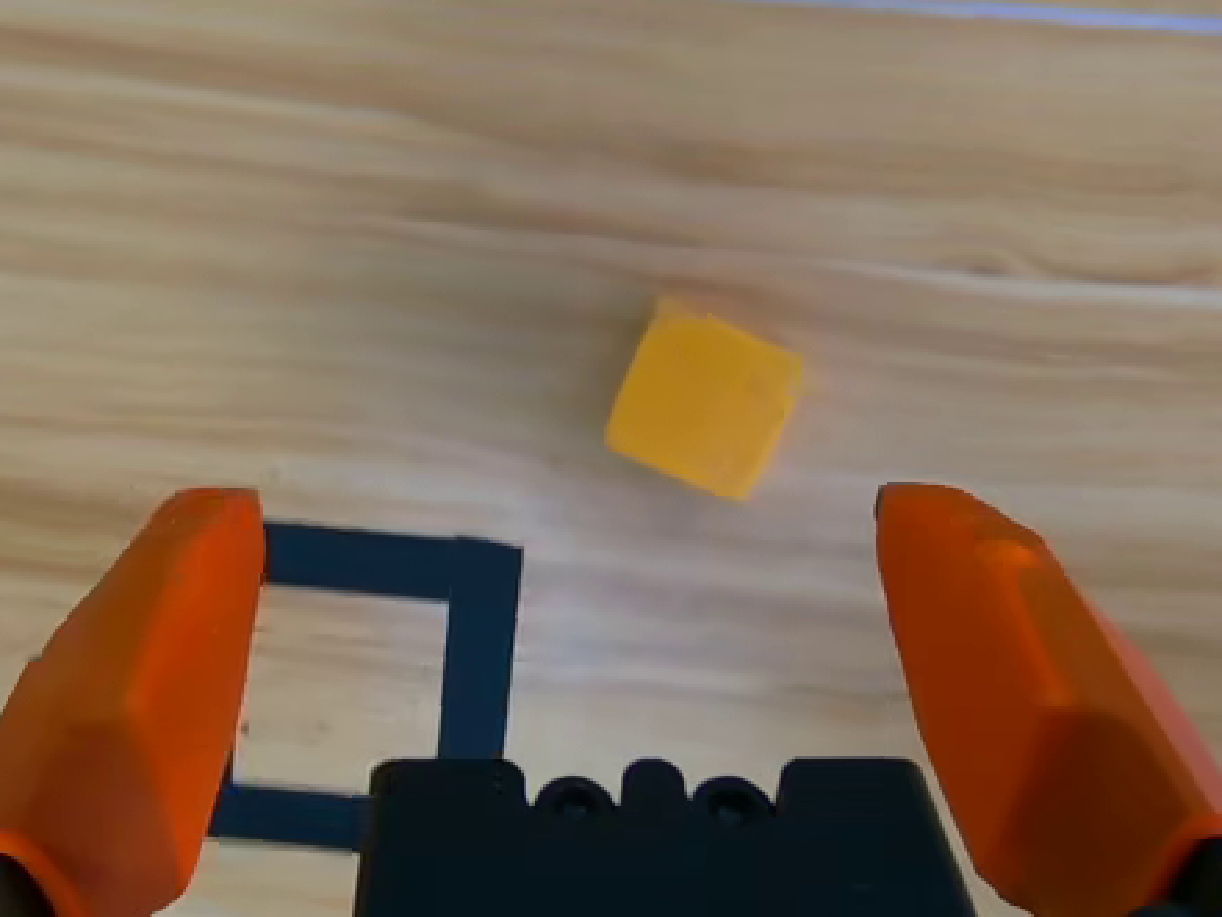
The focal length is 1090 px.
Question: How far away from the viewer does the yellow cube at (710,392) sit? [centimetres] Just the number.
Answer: 27.6

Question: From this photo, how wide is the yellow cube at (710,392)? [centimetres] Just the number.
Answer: 4.1

